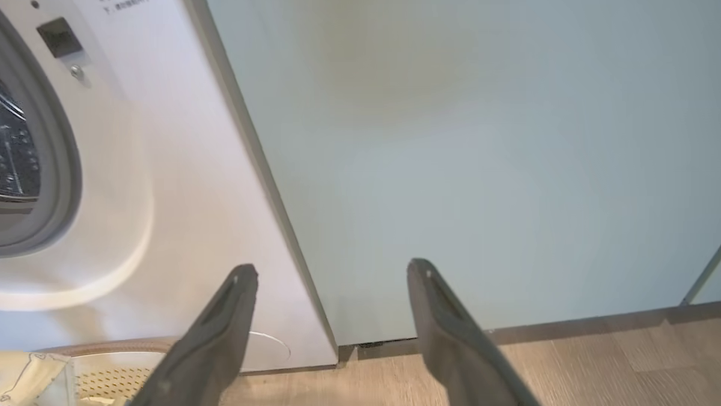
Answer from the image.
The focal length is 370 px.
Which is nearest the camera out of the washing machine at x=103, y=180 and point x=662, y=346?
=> the washing machine at x=103, y=180
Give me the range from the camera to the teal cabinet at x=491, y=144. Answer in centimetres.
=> roughly 28.2 centimetres
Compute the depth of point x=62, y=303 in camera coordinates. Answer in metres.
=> roughly 0.389 metres
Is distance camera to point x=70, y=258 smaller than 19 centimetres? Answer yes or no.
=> no
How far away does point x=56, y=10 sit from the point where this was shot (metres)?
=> roughly 0.215 metres
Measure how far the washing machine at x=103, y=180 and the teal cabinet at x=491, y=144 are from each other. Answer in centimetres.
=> roughly 31.8 centimetres
